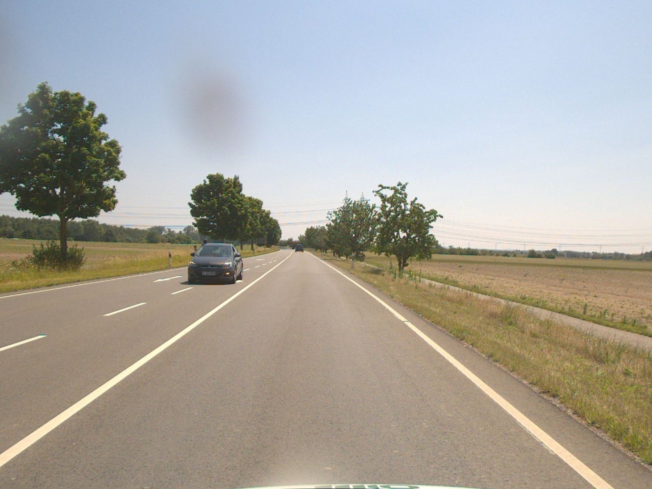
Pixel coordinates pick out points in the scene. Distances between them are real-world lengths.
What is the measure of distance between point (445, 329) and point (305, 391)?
5.82 metres

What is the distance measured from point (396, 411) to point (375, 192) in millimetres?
34943

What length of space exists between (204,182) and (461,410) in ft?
244

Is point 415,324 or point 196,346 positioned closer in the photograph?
point 196,346

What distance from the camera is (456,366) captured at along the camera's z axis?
847cm

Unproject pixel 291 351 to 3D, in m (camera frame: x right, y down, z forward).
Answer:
(-0.51, 1.49, 9.66)

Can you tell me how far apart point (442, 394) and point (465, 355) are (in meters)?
2.46

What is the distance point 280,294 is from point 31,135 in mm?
16645

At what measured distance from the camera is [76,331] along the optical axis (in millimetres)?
11235

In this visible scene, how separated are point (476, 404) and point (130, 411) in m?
3.29

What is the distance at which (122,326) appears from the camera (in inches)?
475

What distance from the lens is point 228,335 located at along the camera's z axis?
1096cm

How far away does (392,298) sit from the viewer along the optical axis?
63.9ft

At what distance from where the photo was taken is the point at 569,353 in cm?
1024

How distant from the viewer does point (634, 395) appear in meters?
6.81

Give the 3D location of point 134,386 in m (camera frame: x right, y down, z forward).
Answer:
(-2.05, 1.44, 7.07)

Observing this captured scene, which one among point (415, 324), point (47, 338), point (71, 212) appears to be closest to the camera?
point (47, 338)

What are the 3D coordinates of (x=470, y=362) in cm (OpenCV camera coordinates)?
(190, 148, 863)

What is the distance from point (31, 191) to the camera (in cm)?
3053

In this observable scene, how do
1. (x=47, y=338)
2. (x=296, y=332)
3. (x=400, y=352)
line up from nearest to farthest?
(x=400, y=352) < (x=47, y=338) < (x=296, y=332)

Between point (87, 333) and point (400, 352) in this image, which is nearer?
point (400, 352)

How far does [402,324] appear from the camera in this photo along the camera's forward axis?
12958 millimetres

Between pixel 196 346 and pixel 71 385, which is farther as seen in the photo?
pixel 196 346
